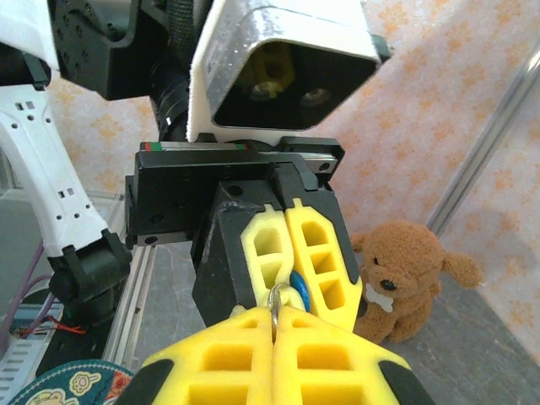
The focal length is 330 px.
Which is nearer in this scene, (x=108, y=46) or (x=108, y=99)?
(x=108, y=46)

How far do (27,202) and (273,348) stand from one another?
764 millimetres

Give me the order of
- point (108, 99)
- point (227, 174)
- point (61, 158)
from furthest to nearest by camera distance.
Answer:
point (61, 158), point (108, 99), point (227, 174)

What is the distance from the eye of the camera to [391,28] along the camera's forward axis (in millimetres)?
613

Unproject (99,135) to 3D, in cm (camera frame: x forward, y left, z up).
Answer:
(65.6, 34.9, 12.9)

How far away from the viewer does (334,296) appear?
0.416 feet

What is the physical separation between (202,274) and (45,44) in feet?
0.81

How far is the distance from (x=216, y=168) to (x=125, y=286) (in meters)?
0.49

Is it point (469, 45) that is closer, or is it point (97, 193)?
point (469, 45)

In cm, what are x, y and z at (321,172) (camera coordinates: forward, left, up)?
(17.2, -2.5, 1.4)

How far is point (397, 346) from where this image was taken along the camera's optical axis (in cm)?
56.7

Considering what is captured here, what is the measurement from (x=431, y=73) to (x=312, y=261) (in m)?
0.69

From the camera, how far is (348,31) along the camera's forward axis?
0.301 ft

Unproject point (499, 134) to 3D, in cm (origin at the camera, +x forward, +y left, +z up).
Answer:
(74.3, -51.3, 14.8)

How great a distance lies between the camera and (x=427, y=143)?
76.4 cm

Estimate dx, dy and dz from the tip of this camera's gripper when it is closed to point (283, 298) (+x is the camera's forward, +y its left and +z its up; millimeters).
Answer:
(19, -3, 1)

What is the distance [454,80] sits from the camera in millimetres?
685

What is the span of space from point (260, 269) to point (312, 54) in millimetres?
70

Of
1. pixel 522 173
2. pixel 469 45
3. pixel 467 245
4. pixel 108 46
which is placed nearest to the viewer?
pixel 108 46

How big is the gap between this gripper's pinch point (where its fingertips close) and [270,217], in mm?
42

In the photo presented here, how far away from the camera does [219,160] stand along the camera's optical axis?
127 mm

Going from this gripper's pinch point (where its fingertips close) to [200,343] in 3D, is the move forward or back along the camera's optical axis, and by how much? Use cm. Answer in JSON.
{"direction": "back", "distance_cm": 2.2}

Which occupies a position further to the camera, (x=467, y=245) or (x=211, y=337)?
(x=467, y=245)

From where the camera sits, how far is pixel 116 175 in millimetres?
710

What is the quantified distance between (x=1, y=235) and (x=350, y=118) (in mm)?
699

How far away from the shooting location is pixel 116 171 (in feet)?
2.31

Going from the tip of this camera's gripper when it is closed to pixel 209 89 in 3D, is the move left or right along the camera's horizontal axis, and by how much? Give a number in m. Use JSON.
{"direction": "left", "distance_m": 0.021}
